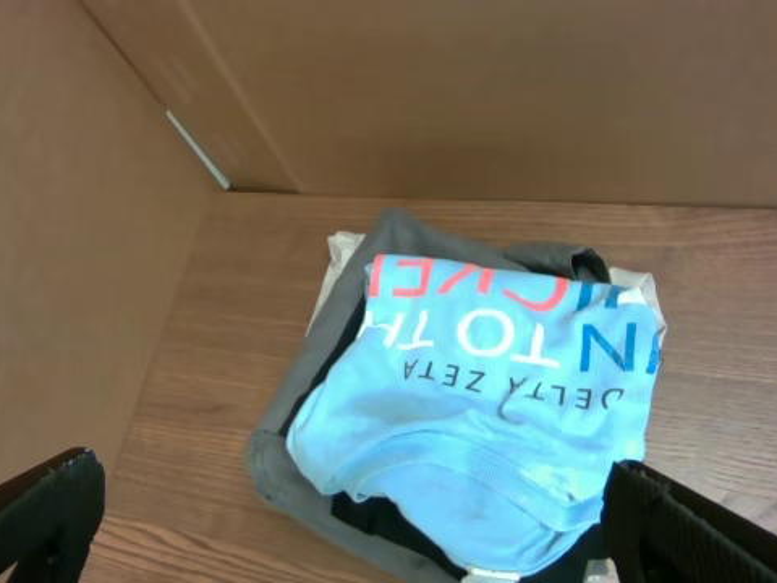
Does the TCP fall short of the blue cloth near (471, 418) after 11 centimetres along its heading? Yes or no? Yes
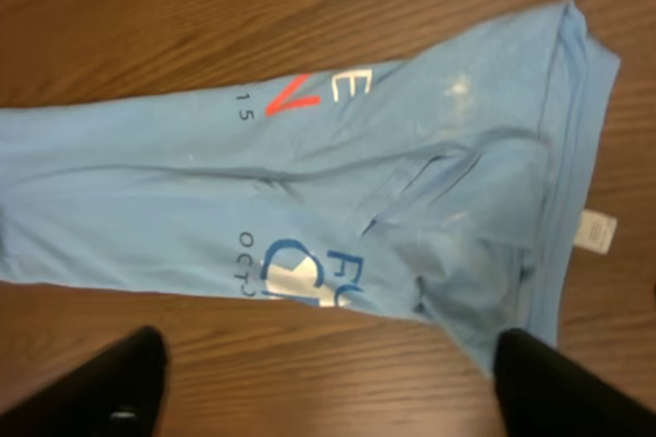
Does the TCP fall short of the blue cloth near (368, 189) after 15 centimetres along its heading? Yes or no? Yes
